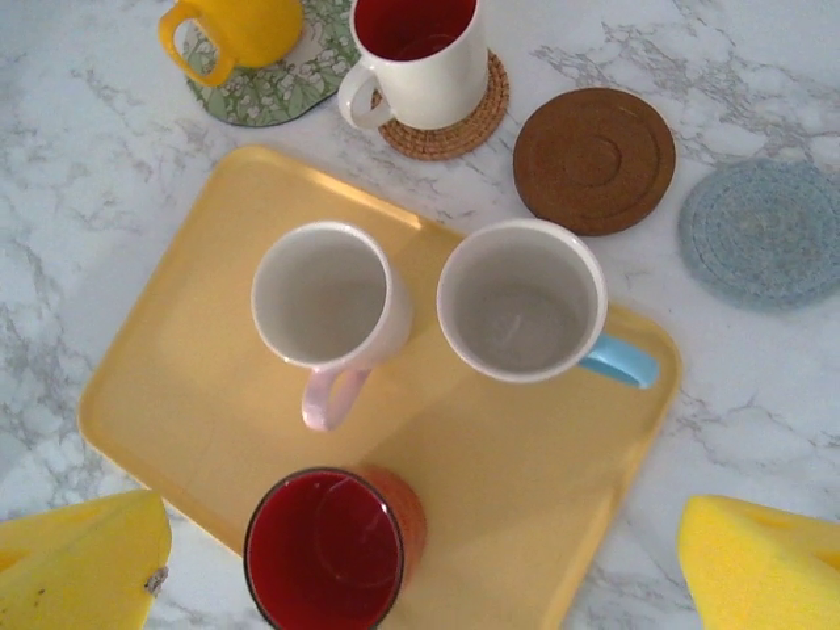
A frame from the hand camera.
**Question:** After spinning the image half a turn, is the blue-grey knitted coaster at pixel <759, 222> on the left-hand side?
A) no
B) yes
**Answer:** B)

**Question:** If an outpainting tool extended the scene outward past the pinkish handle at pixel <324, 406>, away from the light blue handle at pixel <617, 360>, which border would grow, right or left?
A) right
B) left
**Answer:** B)

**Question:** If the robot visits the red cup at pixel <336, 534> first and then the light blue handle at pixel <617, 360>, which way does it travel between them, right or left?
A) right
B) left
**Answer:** A)

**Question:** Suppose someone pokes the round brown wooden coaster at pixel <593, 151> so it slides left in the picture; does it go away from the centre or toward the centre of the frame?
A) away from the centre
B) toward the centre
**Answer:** B)

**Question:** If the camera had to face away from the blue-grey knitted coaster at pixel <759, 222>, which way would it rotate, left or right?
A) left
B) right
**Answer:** A)

